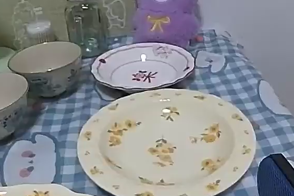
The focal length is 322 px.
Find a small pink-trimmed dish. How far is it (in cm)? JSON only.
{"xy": [142, 70], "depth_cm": 57.6}
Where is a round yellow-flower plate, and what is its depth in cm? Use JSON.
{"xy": [166, 145], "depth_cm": 38.5}
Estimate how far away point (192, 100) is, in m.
0.427
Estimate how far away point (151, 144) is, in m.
0.389
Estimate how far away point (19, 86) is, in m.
0.449
